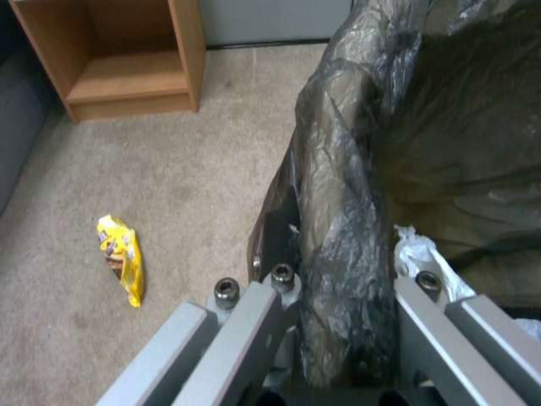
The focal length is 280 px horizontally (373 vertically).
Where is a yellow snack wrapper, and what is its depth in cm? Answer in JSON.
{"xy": [119, 246], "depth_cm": 60.0}
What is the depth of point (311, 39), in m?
1.067
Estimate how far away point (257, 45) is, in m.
1.075
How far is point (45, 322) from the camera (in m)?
0.552
